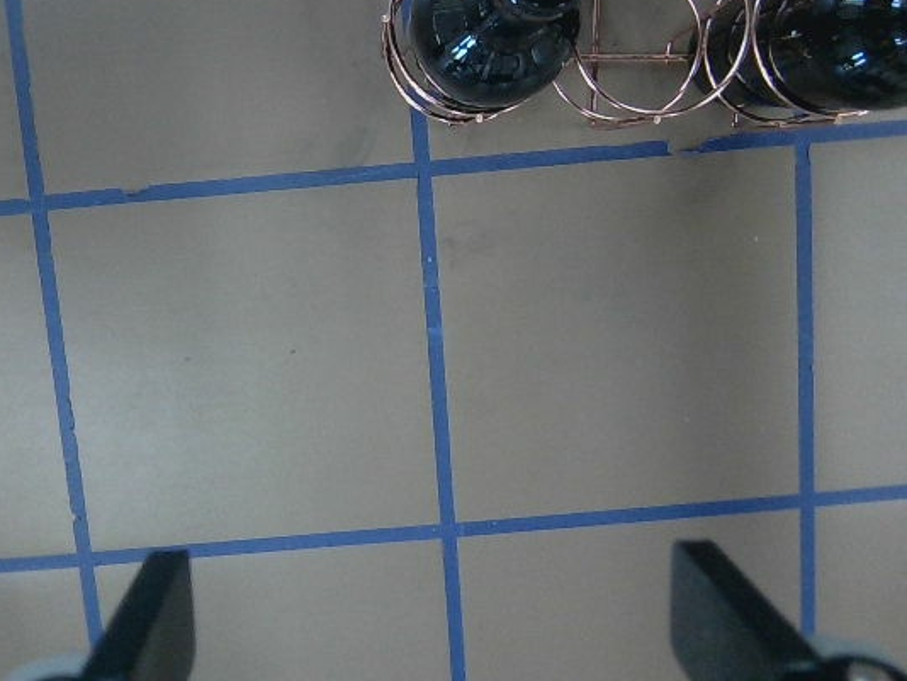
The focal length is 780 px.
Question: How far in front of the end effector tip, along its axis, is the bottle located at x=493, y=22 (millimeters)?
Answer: 146

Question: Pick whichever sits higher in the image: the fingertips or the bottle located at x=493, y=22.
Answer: the bottle located at x=493, y=22

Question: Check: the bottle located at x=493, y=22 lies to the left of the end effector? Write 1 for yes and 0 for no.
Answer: 0

